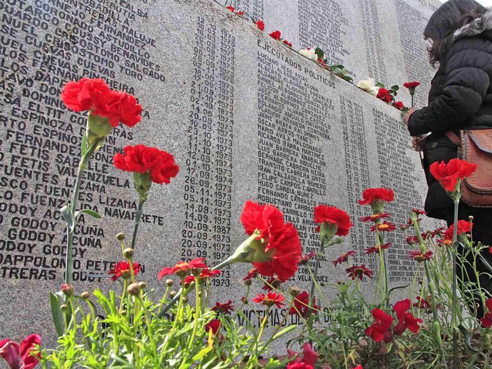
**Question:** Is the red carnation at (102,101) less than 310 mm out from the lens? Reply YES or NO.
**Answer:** NO

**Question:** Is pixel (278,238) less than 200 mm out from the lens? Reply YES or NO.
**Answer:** NO

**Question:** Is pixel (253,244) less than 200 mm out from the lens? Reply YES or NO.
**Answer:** NO

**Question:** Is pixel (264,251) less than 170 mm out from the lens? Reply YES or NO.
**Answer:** NO

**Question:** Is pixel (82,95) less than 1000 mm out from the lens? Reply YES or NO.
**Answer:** YES

